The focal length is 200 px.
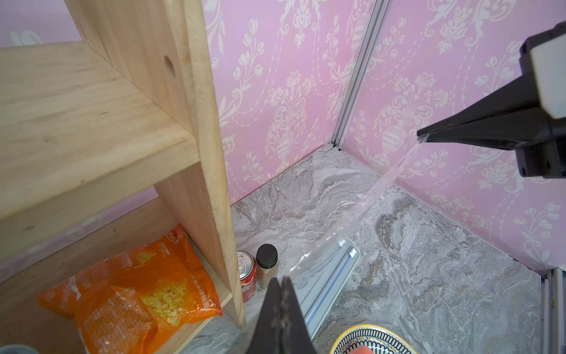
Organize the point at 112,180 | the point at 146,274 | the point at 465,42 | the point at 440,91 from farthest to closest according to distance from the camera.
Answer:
the point at 440,91, the point at 465,42, the point at 146,274, the point at 112,180

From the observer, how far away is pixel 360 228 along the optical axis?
0.581 metres

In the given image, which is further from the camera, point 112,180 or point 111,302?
point 111,302

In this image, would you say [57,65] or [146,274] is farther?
[146,274]

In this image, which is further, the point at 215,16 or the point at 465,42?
the point at 465,42

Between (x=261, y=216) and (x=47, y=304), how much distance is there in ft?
1.399

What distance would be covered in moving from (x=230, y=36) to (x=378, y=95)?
0.568 metres

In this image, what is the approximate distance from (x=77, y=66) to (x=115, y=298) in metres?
0.178

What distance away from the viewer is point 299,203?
0.624 metres

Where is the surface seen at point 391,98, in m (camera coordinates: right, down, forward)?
(0.380, -0.243, 0.682)

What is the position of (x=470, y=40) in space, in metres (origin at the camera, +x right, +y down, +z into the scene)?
(0.478, -0.315, 0.498)

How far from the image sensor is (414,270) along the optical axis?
1.672ft

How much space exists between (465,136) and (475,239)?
626 millimetres

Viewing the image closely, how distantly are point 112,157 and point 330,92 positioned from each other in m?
0.693

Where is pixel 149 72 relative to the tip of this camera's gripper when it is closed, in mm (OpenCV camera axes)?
(-67, -98, 5)

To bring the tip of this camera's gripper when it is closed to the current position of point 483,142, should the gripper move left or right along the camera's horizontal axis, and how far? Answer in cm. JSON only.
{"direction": "right", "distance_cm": 18.2}

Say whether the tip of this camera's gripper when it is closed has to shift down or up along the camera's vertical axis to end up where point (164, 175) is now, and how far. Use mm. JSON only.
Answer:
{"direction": "up", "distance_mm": 50}

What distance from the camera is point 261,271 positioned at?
1.302 feet

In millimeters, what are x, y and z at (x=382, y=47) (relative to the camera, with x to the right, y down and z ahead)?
(328, -382, 642)

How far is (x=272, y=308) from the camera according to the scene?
7.3 cm

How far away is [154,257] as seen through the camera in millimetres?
218

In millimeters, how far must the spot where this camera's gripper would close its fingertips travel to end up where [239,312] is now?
273

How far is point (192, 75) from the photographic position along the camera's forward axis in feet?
0.265

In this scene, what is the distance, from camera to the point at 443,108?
23.31 inches

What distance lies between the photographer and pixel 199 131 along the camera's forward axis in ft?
0.315

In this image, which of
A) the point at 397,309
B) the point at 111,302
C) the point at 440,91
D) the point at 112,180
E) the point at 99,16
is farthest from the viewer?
the point at 440,91

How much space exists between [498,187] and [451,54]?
0.382 meters
